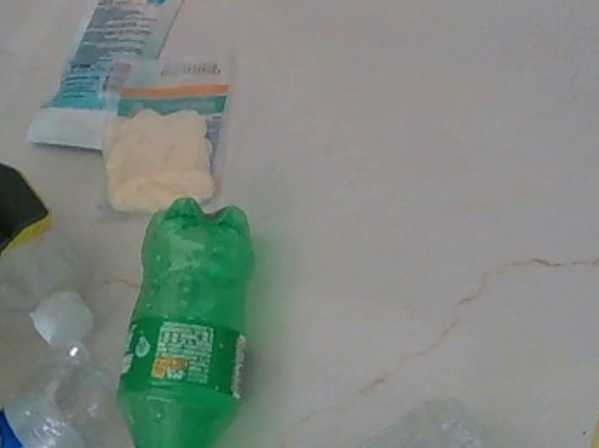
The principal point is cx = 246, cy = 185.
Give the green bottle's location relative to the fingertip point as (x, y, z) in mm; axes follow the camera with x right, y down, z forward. [-31, 50, 228]
